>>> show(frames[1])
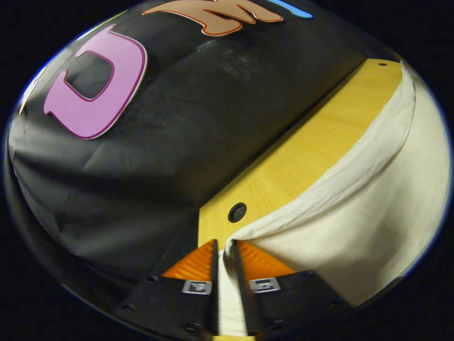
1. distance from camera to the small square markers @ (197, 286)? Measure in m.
Close to 0.060 m.
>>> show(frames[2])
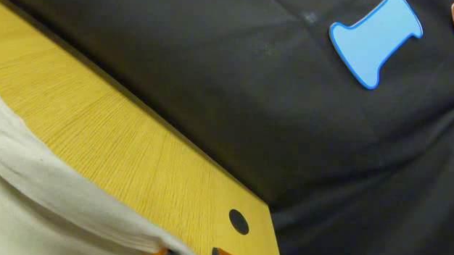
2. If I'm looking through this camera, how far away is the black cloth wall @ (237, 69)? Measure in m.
0.323 m.
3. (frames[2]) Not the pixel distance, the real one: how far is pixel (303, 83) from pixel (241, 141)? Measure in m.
0.157 m
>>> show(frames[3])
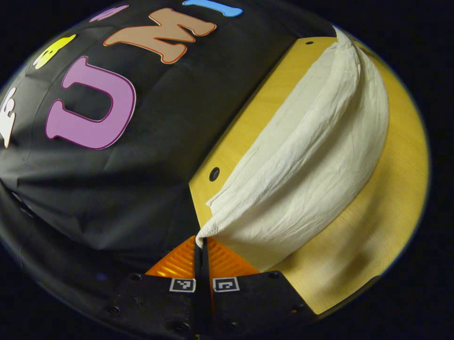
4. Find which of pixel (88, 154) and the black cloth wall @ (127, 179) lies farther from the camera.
I think the black cloth wall @ (127, 179).
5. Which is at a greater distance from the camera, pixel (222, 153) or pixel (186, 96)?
pixel (222, 153)
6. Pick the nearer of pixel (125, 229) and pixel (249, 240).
That's pixel (249, 240).
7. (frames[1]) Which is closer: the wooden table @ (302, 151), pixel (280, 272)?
Pixel (280, 272), by the look of it.
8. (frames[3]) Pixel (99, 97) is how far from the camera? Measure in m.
Looks like 0.245 m.
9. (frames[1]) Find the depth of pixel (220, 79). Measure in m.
Its depth is about 0.218 m.
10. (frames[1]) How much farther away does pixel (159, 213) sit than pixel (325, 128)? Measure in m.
Looks like 0.093 m.
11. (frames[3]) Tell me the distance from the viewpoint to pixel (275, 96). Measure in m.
Maybe 0.403 m.
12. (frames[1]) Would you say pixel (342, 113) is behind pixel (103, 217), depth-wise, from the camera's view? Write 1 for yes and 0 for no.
0
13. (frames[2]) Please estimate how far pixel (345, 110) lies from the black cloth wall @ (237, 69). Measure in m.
About 0.217 m apart.
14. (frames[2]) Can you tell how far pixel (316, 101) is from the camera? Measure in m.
0.364 m.
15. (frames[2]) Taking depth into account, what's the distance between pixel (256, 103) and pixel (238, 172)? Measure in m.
About 0.180 m, straight-line.
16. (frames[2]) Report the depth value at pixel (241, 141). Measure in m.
That's 0.409 m.
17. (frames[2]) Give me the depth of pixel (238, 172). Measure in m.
It's about 0.465 m away.
